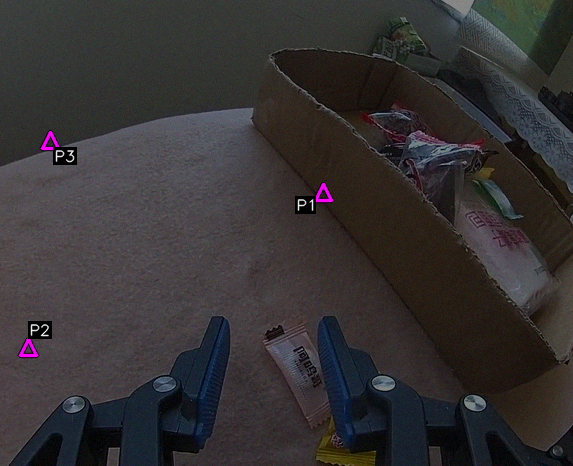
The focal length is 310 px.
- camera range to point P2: 10.1 cm.
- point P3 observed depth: 47.8 cm.
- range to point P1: 19.3 cm.
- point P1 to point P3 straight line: 60.1 cm.
